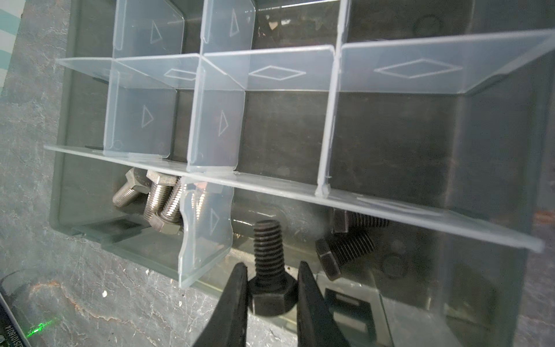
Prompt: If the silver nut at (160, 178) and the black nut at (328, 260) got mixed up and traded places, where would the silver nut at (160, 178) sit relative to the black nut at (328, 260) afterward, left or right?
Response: right

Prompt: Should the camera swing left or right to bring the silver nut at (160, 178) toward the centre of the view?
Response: left

